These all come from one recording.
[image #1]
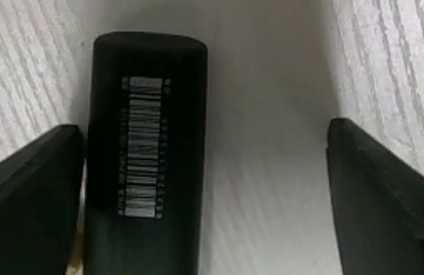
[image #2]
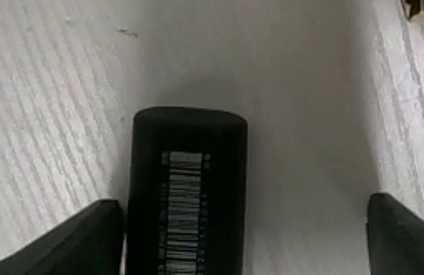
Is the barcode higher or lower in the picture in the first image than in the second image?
Higher
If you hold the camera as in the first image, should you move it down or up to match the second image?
Up
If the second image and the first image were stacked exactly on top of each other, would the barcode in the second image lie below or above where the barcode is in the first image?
Below
